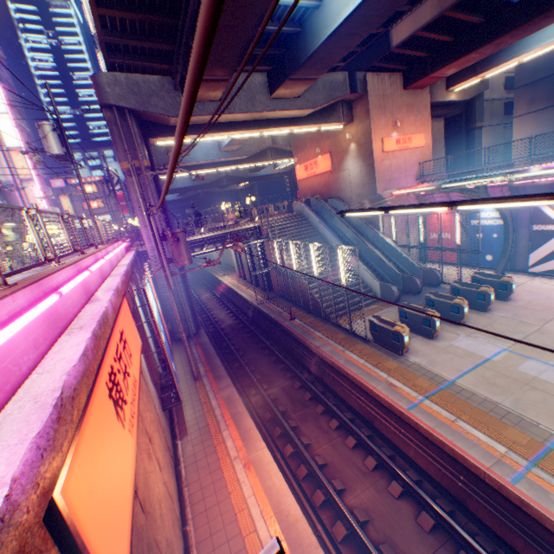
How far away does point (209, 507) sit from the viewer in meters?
7.49

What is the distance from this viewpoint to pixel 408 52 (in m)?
18.2

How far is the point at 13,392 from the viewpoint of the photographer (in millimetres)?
2652

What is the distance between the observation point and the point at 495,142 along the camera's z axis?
37.0 metres

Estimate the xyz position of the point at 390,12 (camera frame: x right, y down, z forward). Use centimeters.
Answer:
(457, -1062, 1112)

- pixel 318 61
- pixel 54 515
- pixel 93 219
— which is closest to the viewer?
pixel 54 515

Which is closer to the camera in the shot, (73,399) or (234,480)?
(73,399)

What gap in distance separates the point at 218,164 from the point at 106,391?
31.8 metres

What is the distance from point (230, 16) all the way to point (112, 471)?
1294 cm

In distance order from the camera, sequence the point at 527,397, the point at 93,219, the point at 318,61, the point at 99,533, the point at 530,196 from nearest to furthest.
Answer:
the point at 99,533 < the point at 530,196 < the point at 527,397 < the point at 93,219 < the point at 318,61

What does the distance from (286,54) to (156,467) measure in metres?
18.7

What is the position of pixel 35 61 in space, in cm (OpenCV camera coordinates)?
(-5928, -5271, 6788)

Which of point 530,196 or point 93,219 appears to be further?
point 93,219

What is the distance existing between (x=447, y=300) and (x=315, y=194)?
19.0m

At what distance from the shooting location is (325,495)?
8328 mm

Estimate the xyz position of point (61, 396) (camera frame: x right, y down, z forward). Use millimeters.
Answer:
(-1840, 1021, 2359)

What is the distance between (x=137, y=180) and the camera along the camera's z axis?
36.4ft

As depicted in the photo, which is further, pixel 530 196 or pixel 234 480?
pixel 234 480

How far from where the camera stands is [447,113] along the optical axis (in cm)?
2617

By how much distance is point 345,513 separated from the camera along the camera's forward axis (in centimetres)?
755

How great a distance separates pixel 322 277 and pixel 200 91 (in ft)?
42.9

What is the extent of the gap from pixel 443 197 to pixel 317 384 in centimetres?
1776

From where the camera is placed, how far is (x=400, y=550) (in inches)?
270
